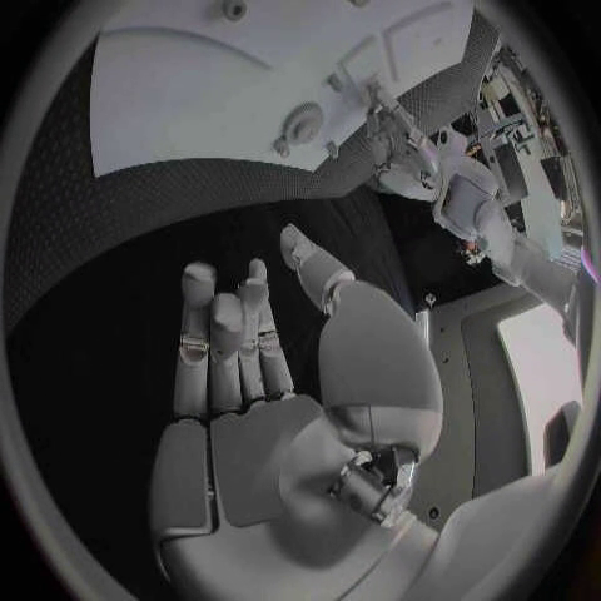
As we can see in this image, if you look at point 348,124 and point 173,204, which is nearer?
point 173,204

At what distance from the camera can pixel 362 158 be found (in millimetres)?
418

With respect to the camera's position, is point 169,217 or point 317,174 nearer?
point 169,217

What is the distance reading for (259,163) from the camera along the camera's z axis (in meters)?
0.237

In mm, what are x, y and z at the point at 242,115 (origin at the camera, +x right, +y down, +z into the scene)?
(-59, -161, 136)

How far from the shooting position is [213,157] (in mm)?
167

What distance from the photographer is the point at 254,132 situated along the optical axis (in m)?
0.168

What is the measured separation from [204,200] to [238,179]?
0.205ft

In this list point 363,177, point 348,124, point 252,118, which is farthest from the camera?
point 363,177

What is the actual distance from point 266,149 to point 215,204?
0.391 feet

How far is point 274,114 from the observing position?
0.515ft

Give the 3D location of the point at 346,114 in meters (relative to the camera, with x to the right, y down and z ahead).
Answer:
(0.083, -0.248, 0.209)

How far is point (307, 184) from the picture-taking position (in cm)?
42.3

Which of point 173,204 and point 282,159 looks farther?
point 282,159

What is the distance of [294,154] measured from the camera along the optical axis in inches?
10.34

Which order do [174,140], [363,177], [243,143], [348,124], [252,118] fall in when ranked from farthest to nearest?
1. [363,177]
2. [348,124]
3. [243,143]
4. [252,118]
5. [174,140]

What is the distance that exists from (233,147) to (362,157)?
1.339 ft

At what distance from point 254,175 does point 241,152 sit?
0.074 meters

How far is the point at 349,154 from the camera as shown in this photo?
36.5 centimetres

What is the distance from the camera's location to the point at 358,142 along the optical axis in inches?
12.43

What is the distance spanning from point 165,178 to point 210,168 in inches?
2.45

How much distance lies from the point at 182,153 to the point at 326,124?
219 millimetres

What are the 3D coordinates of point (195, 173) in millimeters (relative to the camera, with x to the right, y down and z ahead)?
(-130, -131, 172)
